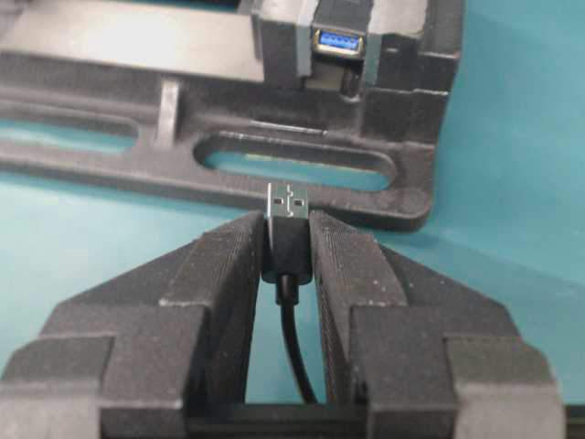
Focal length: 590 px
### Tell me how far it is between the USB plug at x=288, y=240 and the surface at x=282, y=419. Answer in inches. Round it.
About 4 inches apart.

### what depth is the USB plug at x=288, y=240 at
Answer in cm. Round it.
The depth is 16 centimeters.

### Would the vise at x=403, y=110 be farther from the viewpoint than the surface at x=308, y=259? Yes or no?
Yes.

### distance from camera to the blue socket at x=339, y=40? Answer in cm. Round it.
Somewhere near 20 centimeters.

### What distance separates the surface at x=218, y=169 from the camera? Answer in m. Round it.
Around 0.23 meters.

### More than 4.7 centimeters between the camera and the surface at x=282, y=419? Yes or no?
Yes.

